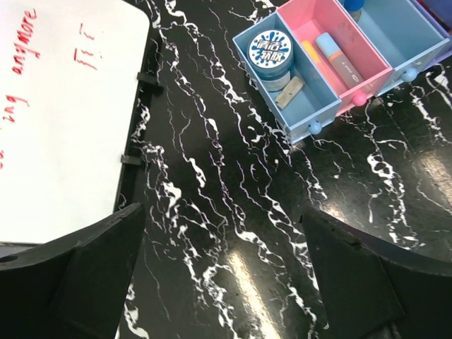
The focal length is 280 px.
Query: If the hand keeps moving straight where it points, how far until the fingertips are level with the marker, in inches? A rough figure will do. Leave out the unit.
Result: 12
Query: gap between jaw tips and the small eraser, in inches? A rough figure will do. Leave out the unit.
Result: 13
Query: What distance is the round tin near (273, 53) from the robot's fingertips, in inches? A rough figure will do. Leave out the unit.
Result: 12
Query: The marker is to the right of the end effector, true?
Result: yes
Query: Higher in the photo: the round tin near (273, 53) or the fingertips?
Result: the round tin near (273, 53)
